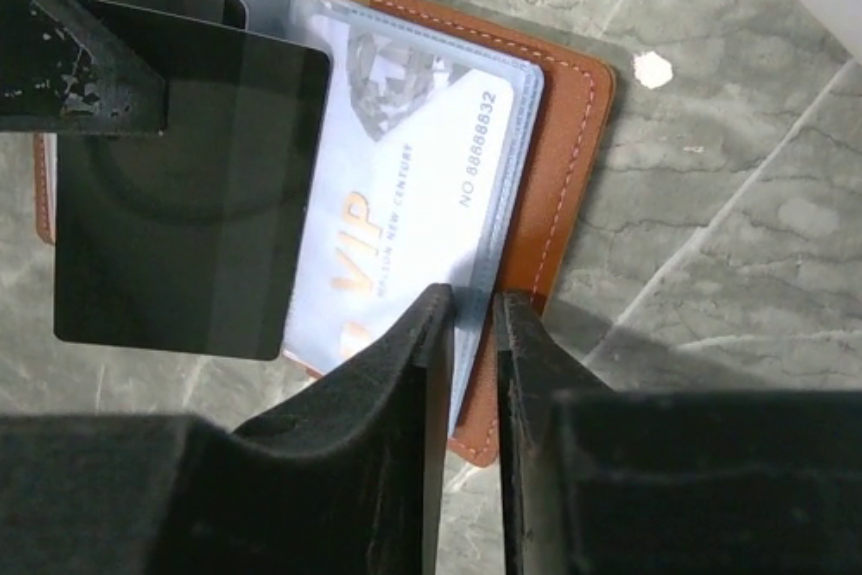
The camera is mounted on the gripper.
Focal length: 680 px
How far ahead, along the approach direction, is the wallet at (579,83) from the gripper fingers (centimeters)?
2.1
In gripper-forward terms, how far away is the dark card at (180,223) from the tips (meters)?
0.020
